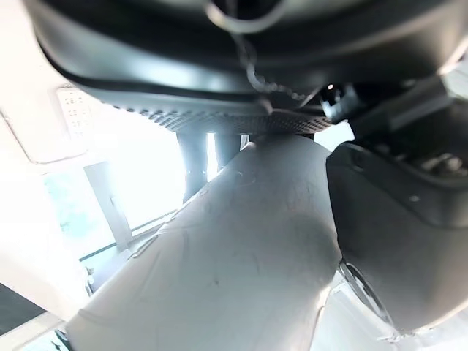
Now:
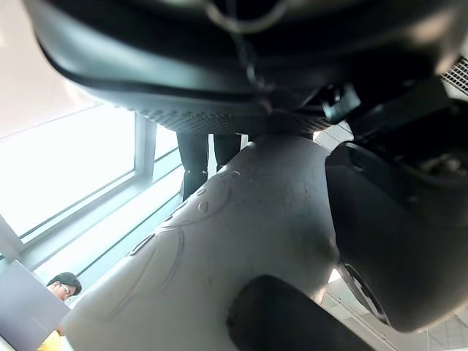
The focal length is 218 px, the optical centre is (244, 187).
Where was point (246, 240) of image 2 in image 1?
moved
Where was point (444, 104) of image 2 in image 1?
on the gripper
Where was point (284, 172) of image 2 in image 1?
moved
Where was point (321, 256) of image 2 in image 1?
on the gripper
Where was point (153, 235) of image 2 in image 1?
on the gripper
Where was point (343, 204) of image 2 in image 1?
on the gripper
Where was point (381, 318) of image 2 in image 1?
on the gripper
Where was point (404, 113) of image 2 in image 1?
on the gripper
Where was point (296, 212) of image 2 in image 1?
moved
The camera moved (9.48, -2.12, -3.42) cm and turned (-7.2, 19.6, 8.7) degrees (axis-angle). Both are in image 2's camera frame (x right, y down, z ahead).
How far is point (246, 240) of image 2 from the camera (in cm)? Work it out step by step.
Same point in image 1: it moved, so can't triangulate
Depth ≈ 6.2 cm
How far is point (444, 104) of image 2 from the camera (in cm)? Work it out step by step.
Same point in image 1: it moves with the camera, so can't triangulate
Depth ≈ 4.6 cm
